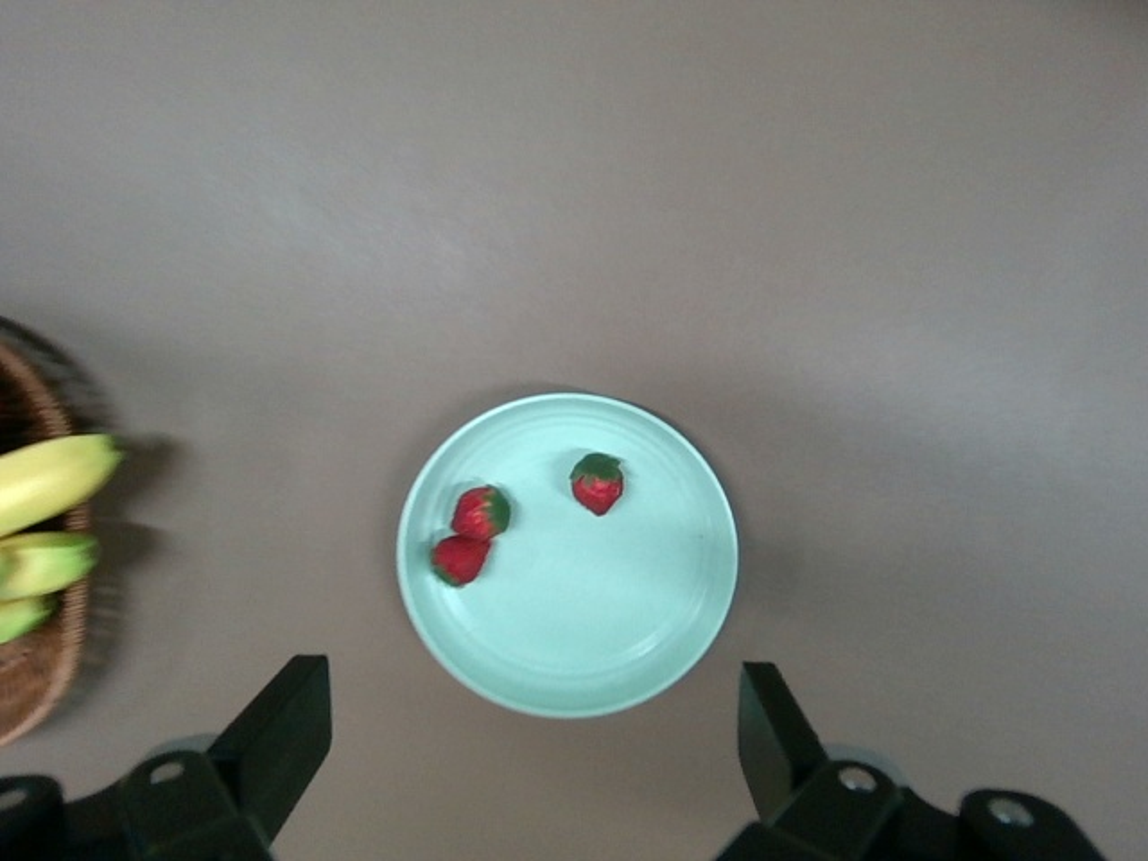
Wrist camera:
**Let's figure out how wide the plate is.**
19.9 centimeters

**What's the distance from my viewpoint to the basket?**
42.6 centimeters

